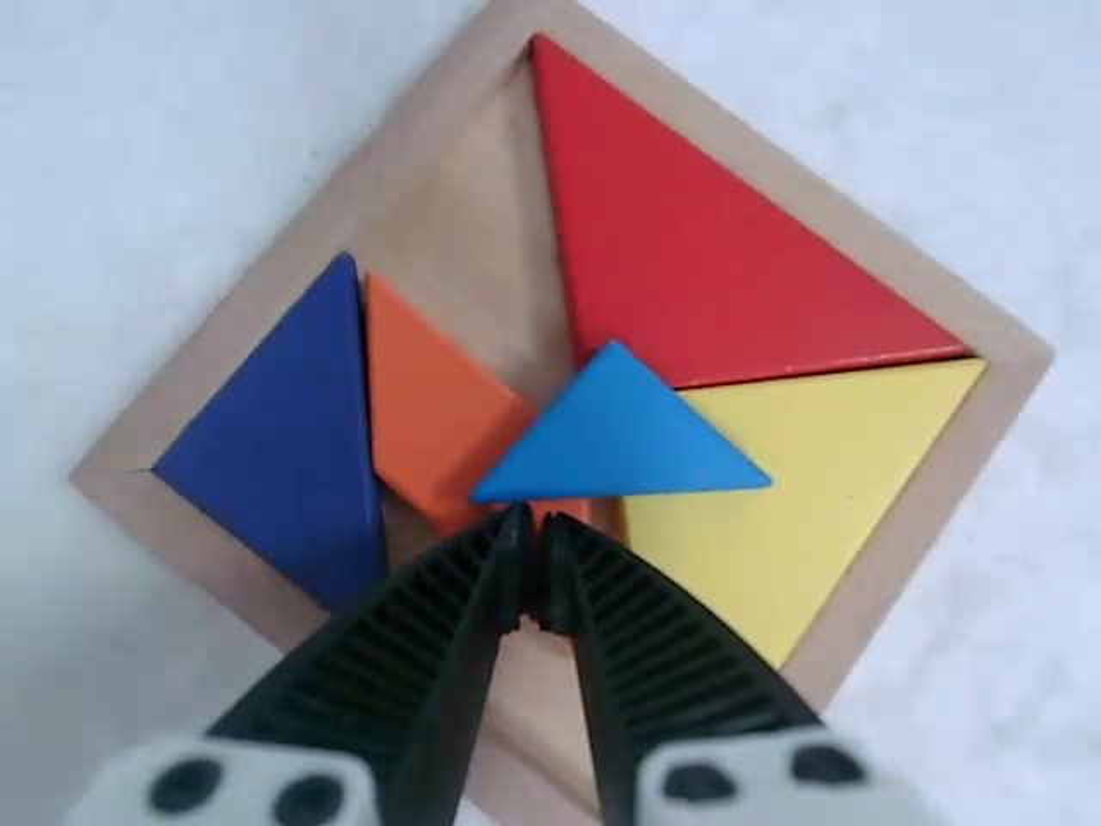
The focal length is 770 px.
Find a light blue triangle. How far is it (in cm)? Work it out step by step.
Location: (620, 446)
Opposite edges: (614, 343), (622, 496)
Apparent size = √((622 - 614)² + (496 - 343)²) = 153 px
Physical size ≈ 2.6 cm
Depth = focal length · physical size / apparent size = 770 · 2.6 / 153 = 13.1 cm
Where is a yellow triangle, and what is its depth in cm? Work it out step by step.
Location: (811, 482)
Opposite edges: (696, 389), (881, 515)
Apparent size = √((881 - 696)² + (515 - 389)²) = 224 px
Physical size ≈ 3.9 cm
Depth = focal length · physical size / apparent size = 770 · 3.9 / 224 = 13.4 cm
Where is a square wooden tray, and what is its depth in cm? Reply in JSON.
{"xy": [473, 207], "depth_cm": 14.2}
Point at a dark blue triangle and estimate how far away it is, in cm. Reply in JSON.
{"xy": [282, 441], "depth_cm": 12.8}
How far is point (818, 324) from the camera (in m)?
0.14
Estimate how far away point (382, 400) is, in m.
0.13
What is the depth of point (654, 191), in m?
0.14
